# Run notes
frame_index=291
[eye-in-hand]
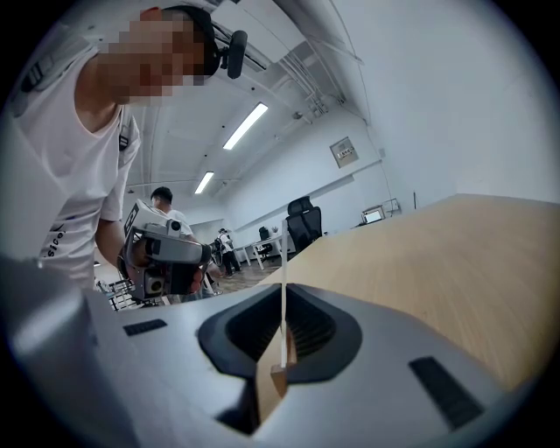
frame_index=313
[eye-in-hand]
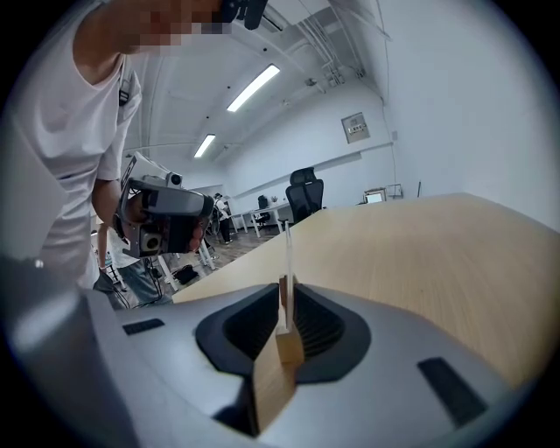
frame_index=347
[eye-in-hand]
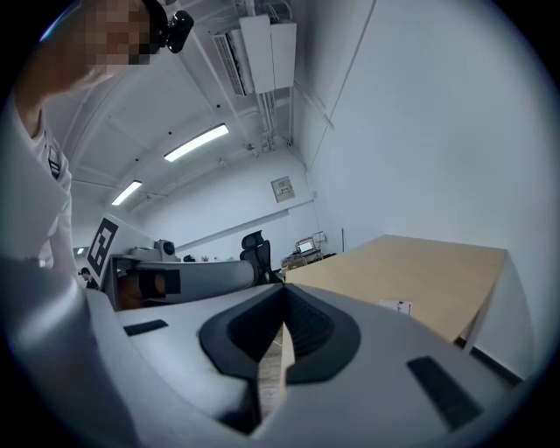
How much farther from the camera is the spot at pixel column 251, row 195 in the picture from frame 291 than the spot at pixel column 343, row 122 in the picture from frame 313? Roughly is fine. 2.2 m
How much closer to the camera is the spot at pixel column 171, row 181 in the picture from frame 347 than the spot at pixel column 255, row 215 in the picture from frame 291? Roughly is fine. 1.6 m
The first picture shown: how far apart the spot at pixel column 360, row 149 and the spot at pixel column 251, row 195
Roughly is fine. 3.4 m
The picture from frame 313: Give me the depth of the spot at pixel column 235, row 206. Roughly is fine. 5.5 m
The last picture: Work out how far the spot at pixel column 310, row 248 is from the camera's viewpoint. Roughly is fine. 2.8 m
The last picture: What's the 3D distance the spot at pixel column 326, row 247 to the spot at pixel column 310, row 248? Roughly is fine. 0.6 m
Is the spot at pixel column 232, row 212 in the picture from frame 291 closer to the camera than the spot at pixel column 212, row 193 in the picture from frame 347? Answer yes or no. No
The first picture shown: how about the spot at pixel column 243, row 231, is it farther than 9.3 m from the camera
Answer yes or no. No
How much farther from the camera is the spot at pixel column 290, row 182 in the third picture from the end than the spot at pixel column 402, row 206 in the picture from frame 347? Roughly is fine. 2.6 m
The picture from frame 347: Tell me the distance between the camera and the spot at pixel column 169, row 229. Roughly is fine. 3.2 m
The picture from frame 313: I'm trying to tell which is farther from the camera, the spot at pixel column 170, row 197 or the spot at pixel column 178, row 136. The spot at pixel column 178, row 136
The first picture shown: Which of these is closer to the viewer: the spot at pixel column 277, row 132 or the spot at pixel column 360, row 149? The spot at pixel column 360, row 149
